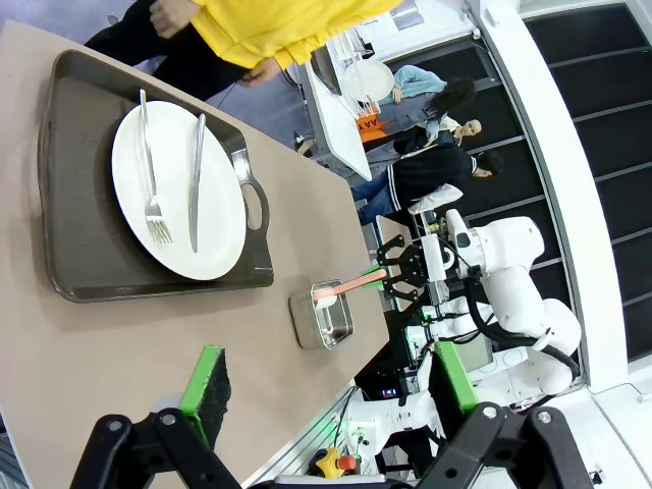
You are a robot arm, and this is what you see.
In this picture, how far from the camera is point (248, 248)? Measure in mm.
597
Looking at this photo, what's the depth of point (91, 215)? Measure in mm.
334
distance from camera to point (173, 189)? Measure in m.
0.451
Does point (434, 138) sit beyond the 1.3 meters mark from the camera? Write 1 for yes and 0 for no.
1
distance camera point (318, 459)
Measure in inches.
33.9
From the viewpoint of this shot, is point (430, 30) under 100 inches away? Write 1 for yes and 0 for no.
0
